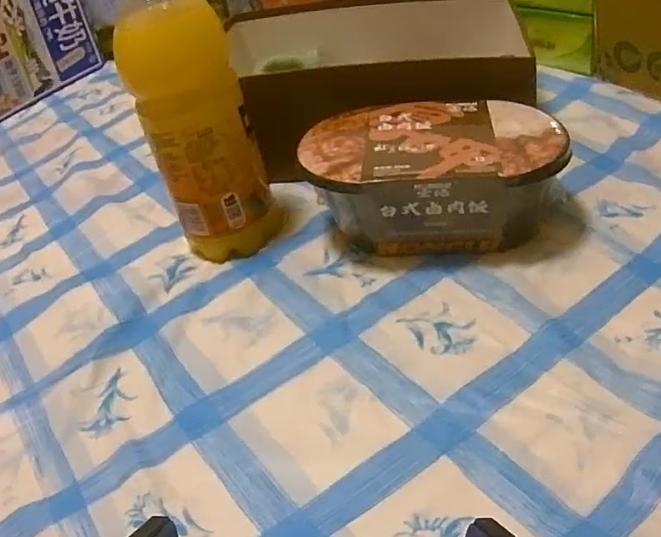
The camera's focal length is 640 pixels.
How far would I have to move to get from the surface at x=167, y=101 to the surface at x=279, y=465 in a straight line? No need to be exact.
About 28 centimetres apart.
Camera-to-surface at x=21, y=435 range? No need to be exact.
The surface at x=21, y=435 sits about 43 centimetres away.
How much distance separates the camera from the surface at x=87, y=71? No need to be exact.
It's about 111 centimetres away.
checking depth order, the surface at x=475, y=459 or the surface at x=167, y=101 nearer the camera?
The surface at x=475, y=459, by the look of it.
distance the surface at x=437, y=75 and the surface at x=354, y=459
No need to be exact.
Close to 34 centimetres.
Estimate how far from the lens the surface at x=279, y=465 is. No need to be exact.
The depth is 38 centimetres.
